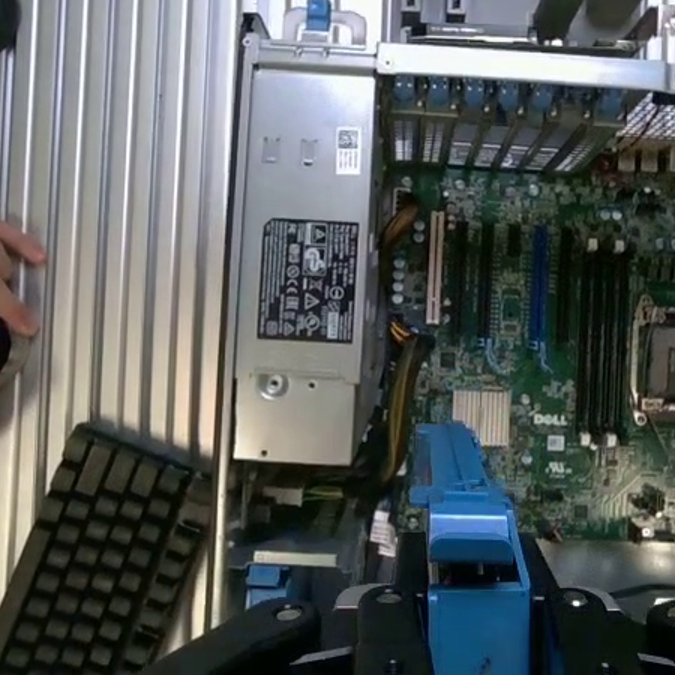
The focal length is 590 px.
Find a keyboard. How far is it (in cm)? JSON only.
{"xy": [90, 551], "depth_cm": 43.3}
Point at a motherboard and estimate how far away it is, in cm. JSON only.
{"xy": [603, 362], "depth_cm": 46.4}
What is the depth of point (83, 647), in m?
0.431
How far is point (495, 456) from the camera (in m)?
0.459
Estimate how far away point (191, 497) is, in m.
0.442
